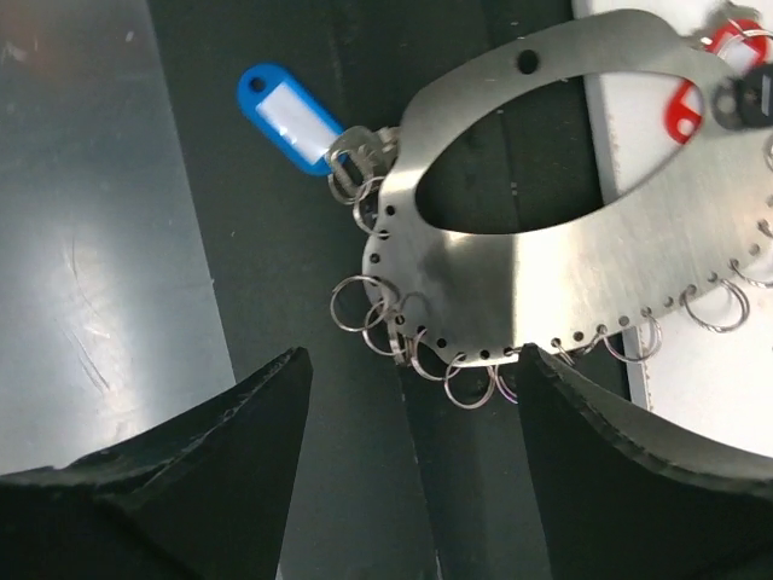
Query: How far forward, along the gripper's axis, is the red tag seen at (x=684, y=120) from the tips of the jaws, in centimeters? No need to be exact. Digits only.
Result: 10
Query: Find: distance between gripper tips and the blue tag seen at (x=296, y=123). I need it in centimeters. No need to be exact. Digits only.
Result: 11
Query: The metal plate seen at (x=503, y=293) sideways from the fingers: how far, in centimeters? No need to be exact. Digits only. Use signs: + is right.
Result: +4
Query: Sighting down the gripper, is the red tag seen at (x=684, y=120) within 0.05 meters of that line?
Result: No.
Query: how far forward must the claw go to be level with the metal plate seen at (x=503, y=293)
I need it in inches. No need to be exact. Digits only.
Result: 2
